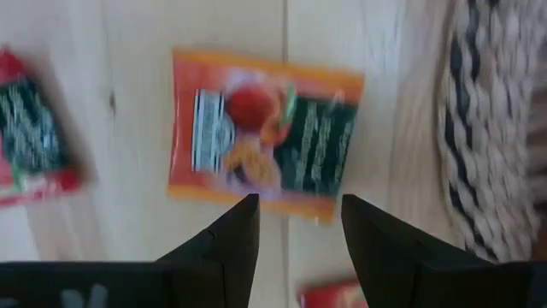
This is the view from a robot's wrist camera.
Horizontally speaking, is the orange tea sachet at pixel <265, 135> right of the tool tip?
a) No
b) Yes
a) No
Along the viewing direction, how far away is the orange tea sachet at pixel <265, 135>?
a) 16 cm
b) 22 cm
c) 31 cm
d) 11 cm
d) 11 cm
